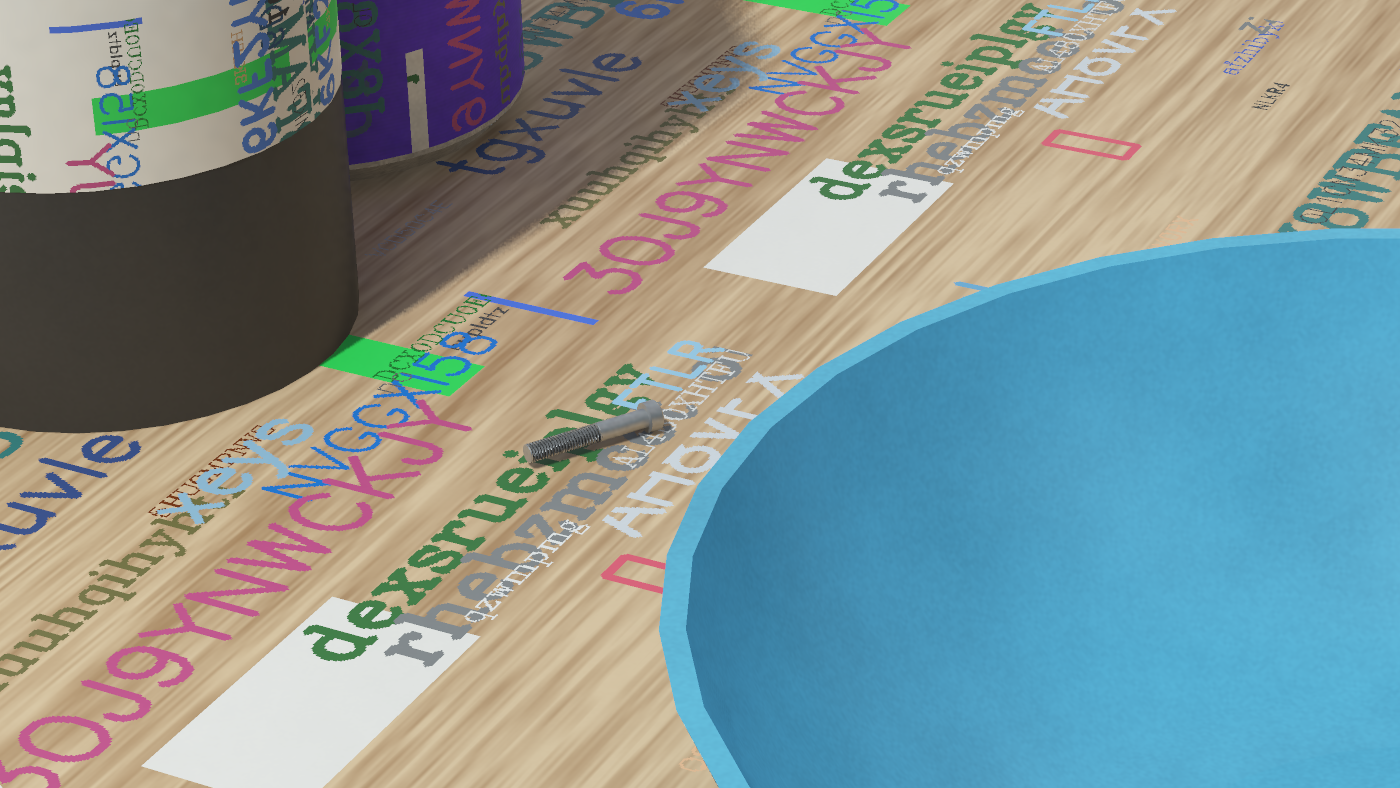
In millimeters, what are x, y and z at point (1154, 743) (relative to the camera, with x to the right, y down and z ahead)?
(57, 44, 463)

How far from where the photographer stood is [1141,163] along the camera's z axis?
0.625m

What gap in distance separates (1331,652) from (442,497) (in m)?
0.133

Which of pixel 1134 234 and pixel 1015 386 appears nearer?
pixel 1015 386

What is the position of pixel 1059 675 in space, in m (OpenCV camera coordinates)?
(0.045, 0.036, 0.465)

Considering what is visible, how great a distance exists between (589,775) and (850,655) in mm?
44

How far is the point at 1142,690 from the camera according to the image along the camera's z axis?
1.534ft

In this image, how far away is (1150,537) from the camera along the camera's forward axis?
1.570 ft

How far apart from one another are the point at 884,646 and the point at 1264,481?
0.065 meters

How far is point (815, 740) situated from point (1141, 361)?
0.083 meters

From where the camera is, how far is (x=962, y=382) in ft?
1.544

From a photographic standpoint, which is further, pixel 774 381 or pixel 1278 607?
pixel 774 381

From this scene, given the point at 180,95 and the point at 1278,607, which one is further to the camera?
the point at 180,95

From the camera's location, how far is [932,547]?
0.463 metres

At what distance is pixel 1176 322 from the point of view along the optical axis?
0.484m

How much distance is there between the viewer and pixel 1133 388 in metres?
0.482

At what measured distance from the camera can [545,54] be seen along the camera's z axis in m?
0.672
